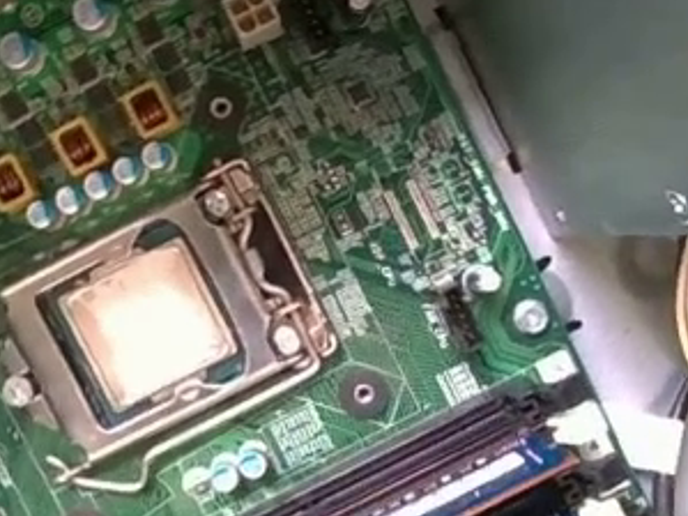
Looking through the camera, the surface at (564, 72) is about 18cm away.
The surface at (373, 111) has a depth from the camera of 22cm.
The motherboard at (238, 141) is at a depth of 21cm.
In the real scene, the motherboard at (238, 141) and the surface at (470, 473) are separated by 9cm, point to point.
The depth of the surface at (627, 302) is 23cm.
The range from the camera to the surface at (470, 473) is 21cm.
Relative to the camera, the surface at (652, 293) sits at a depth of 23cm.
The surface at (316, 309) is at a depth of 21cm.
